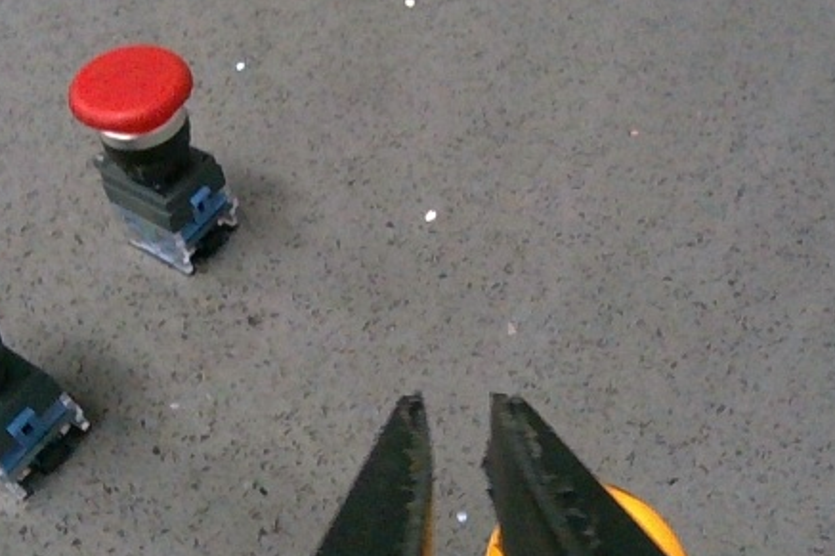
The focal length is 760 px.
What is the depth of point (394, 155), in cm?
31.5
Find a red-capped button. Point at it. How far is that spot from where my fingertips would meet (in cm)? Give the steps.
Where the fingertips would meet: at (431, 418), depth ≈ 10.0 cm
Red-capped button: at (130, 90), depth ≈ 23.3 cm
Ahead = object depth - fingertip depth = 23.3 - 10.0 = 13.3 cm
Right of the fingertips ≈ -8.2 cm
Down from the fingertips ≈ -7.1 cm
Distance = sqrt(ahead^2 + right^2 + down^2) = sqrt(13.3^2 + (-8.2)^2 + (-7.1)^2) = 17.2 cm
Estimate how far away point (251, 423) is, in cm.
24.2
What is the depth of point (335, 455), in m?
0.23
